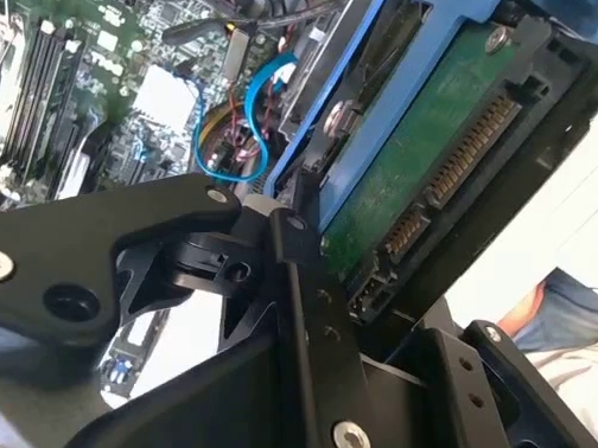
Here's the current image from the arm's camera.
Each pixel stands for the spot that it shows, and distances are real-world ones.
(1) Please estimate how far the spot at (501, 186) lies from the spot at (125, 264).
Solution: Just about 7.6 centimeters.
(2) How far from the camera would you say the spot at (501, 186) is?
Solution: About 9.2 centimeters from the camera.
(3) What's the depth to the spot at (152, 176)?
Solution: Looks like 45.0 centimeters.
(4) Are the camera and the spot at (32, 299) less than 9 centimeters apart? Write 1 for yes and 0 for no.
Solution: 1
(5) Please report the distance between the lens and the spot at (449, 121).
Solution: The depth is 10.3 centimeters.
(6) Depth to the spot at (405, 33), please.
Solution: It's 14.6 centimeters away.
